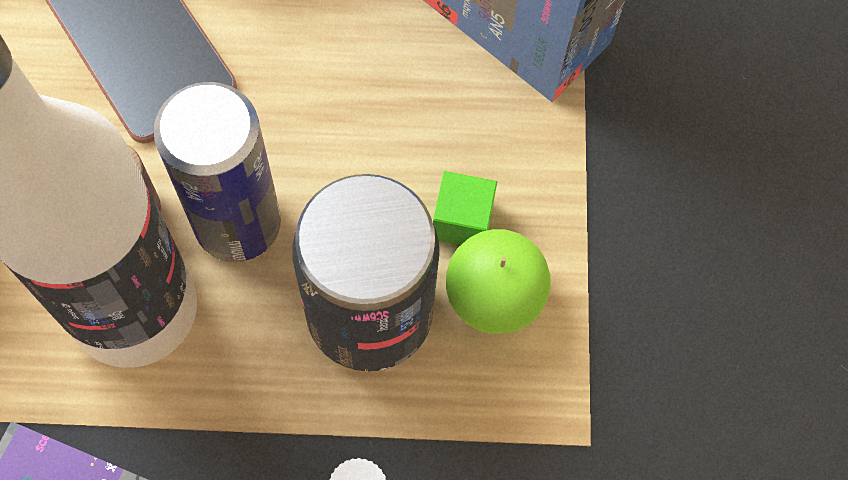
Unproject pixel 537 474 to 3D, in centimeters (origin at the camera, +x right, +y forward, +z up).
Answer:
(6.5, 66.0, -13.4)

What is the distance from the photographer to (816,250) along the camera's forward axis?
2.342 ft

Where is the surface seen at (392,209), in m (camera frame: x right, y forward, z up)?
(-0.016, 0.579, 0.015)

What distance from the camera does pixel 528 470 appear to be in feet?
2.17

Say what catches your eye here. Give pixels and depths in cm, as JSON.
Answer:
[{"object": "jar", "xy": [366, 271], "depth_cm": 56.6}, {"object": "can", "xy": [219, 169], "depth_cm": 57.7}]

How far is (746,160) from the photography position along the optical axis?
73.5cm

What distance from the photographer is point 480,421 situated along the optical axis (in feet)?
2.19

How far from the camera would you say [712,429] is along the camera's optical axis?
0.67m

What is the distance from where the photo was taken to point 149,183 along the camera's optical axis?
67.7 centimetres

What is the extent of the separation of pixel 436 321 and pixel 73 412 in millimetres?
216

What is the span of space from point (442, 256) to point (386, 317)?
0.432 ft

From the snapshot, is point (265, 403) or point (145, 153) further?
point (145, 153)

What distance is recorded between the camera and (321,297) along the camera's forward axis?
22.78 inches

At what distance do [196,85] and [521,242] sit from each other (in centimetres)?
19.9

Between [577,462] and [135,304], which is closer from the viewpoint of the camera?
[135,304]

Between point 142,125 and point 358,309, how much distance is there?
23.3 cm

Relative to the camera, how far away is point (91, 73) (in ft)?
2.41

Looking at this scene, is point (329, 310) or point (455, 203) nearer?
point (329, 310)
